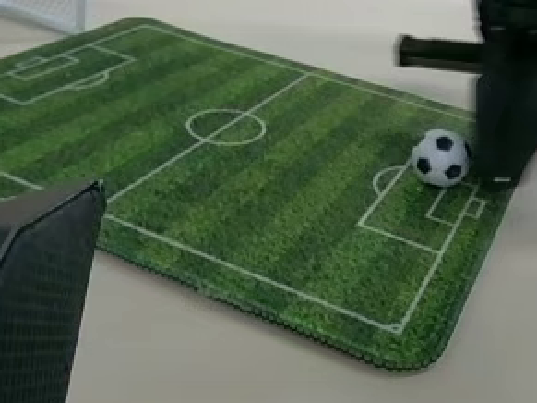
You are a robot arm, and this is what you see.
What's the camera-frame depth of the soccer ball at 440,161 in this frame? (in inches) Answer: Its depth is about 11.0 in.
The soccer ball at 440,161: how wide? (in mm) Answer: About 22 mm.
